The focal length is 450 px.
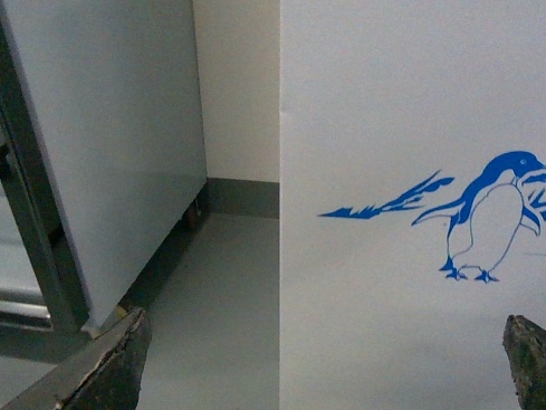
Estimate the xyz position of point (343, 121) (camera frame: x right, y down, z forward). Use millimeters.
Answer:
(52, -62, 334)

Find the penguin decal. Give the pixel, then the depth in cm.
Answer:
[488,217], 34.5 cm

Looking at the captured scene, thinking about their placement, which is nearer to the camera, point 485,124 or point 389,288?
point 485,124

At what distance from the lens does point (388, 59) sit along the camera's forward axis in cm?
30.7

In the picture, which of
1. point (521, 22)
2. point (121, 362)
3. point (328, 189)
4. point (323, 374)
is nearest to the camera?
point (121, 362)

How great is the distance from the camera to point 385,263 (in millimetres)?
383

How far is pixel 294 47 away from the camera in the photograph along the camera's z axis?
0.317 m

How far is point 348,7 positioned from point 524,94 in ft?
0.431

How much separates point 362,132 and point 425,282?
5.80 inches

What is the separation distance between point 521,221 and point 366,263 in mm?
127

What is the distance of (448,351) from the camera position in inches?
16.46

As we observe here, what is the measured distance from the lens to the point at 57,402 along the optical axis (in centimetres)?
6.8

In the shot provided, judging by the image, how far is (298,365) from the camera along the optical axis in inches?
18.54

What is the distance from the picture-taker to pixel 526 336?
89mm

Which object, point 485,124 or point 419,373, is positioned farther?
point 419,373

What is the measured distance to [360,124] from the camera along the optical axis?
13.09 inches

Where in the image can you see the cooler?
(98, 126)

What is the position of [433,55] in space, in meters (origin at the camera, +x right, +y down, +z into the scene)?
(0.107, -0.100, 0.300)
